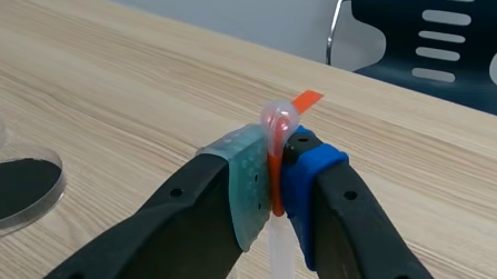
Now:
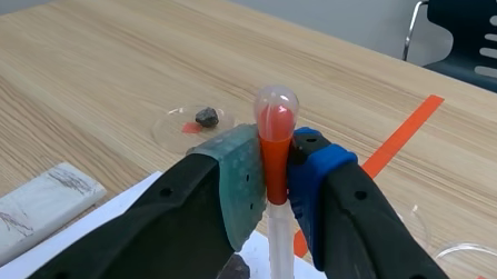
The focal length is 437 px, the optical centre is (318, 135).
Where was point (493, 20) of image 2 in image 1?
[425, 15]
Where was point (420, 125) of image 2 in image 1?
hidden
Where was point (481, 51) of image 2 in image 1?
[418, 51]
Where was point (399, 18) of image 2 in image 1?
[322, 17]
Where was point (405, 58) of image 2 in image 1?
[329, 62]
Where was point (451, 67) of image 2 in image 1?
[387, 70]
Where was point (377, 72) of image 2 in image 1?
[246, 68]
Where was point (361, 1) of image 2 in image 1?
[281, 1]
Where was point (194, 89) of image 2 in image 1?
out of view
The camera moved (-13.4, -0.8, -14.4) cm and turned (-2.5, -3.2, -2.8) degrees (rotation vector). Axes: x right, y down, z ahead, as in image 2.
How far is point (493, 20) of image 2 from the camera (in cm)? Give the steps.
Same point in image 1: (425, 15)
Lens distortion: small
Corrected for the turn = (425, 15) rotated by (2.5, 3.2, 2.8) degrees = (459, -2)
Parallax in x = 459 - 493 = -34 px
Pixels from centre = 459 - 318 = 141 px
Depth = (focal length * move right - pixels from centre * move ahead) / parallax = (437 * (-13.4) - 141 * (-14.4)) / (-34) = (-5855.8 - (-2030.4)) / (-34) = -3825.4 / (-34) = 112.5 cm
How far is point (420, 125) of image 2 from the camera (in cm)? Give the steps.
Same point in image 1: hidden, so can't triangulate
Estimated depth: about 53.3 cm
